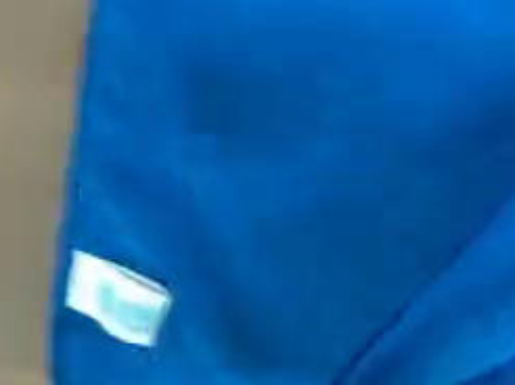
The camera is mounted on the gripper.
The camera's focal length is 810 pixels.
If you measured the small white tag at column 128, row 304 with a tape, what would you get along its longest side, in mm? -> About 34mm, I think.
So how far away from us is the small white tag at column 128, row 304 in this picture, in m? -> The small white tag at column 128, row 304 sits about 0.275m away.
